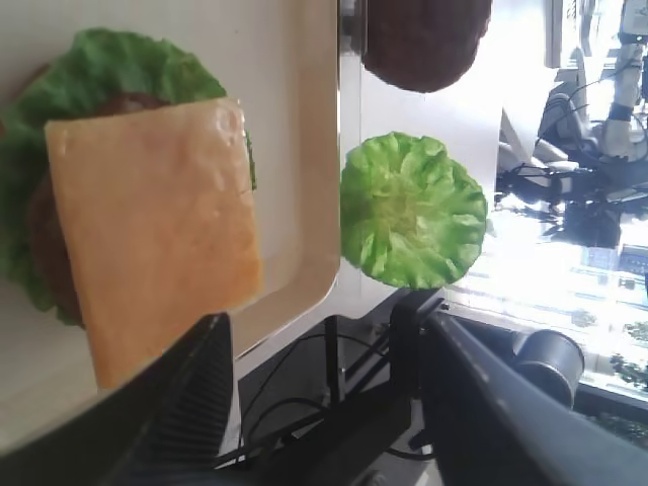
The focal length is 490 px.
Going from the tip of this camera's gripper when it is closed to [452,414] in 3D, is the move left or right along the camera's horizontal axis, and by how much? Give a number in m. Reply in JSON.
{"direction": "right", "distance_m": 0.024}

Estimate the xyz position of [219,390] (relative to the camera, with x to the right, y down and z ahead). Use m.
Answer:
(-0.023, 0.036, 0.106)

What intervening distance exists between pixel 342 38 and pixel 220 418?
27.9 centimetres

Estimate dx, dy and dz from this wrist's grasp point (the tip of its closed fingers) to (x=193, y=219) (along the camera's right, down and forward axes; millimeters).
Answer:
(-48, -29, 57)

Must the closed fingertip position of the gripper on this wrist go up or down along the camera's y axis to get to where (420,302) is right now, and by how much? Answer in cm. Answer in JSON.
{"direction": "down", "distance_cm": 5.8}

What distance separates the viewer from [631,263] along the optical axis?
4.003 meters

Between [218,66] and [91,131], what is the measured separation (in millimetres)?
119

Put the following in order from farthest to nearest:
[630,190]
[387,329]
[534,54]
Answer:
[630,190]
[534,54]
[387,329]

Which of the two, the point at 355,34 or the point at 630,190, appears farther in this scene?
the point at 630,190

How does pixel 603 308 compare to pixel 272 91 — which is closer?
pixel 272 91

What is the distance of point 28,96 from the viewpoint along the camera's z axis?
160 millimetres

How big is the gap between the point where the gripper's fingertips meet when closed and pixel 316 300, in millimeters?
200

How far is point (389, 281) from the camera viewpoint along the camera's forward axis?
0.382 m

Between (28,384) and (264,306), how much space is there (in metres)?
0.133

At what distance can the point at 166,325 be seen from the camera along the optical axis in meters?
0.172

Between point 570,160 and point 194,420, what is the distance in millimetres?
1615

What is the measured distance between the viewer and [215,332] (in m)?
0.104

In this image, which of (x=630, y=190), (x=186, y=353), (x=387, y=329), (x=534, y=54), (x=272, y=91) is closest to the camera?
(x=186, y=353)

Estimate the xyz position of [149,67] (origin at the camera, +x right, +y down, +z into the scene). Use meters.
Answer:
(-0.069, -0.060, 0.195)

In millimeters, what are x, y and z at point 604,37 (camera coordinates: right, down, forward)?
(875, -572, 1564)

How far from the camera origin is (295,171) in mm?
317

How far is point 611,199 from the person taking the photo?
139.1 centimetres

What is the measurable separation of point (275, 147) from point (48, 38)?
136mm

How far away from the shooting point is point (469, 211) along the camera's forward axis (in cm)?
33.4

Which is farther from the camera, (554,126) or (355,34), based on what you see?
(554,126)

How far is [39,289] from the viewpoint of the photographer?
0.562ft

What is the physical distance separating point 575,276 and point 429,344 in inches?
179.04
